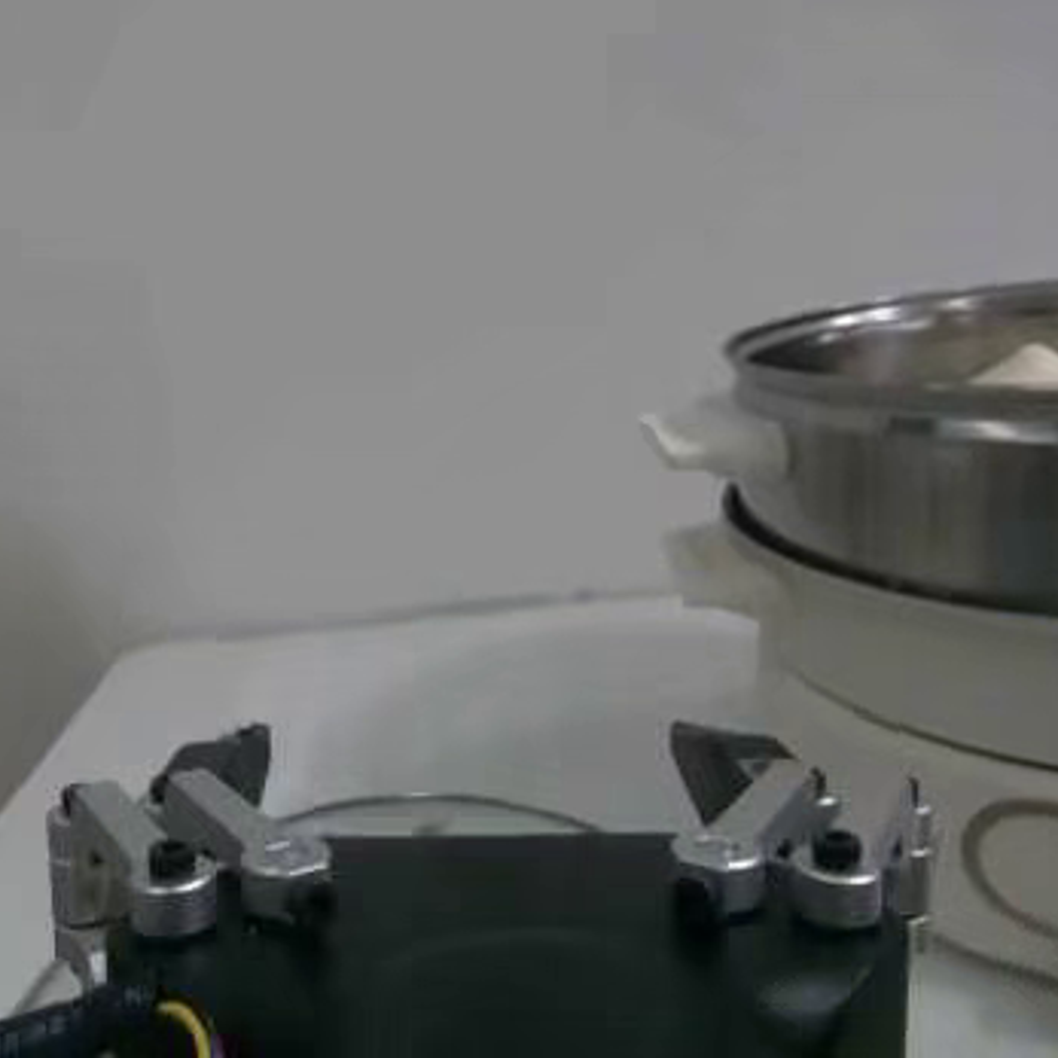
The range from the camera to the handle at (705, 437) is 40.0 cm.
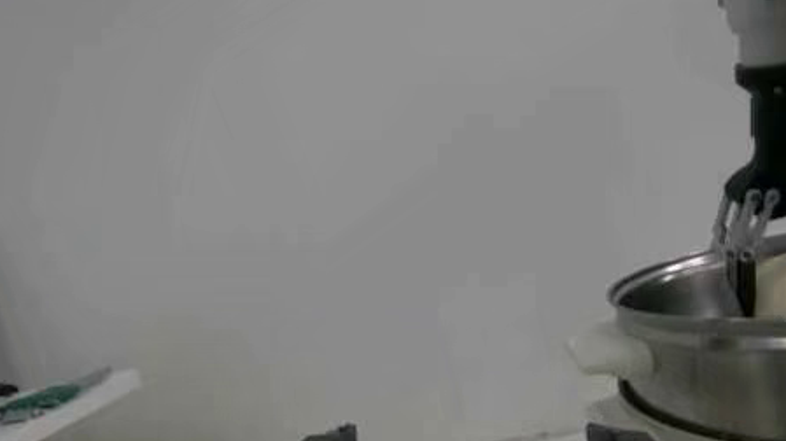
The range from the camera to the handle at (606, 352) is 38.3 cm.
